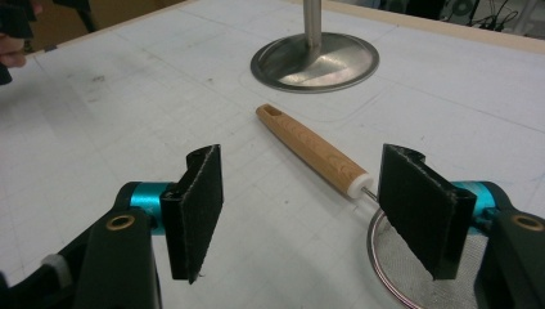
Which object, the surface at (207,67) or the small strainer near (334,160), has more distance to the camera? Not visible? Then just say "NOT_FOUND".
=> Probably the surface at (207,67).
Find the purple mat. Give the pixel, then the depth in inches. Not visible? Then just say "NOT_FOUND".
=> NOT_FOUND
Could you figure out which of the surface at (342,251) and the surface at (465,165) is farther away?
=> The surface at (465,165), I'd say.
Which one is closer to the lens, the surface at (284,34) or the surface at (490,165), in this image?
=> The surface at (490,165) is closer.
